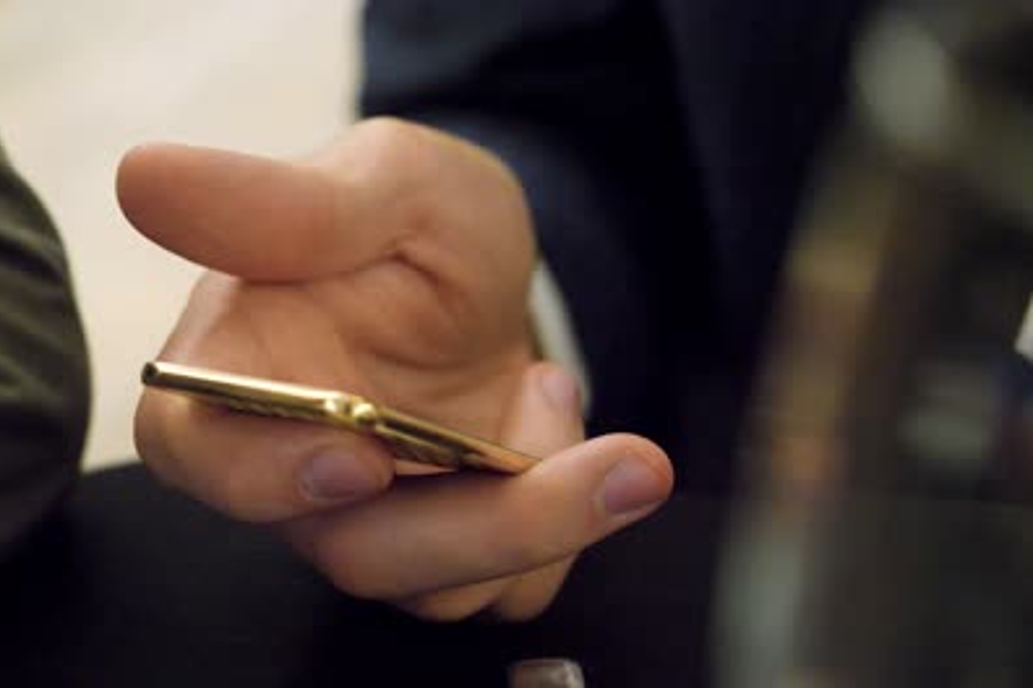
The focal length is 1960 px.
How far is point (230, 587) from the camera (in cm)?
40.3
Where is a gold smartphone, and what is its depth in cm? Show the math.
Location: (337, 413)
Endpoints: (144, 366), (530, 465)
Span in the image = √((530 − 144)² + (465 − 366)²) = 398 px
Real span ≈ 6.8 cm
Distance = focal length × real span ÷ span in the image = 1960 × 6.8 ÷ 398 = 33.5 cm
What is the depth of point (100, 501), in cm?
43.5
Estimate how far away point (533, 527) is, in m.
0.362
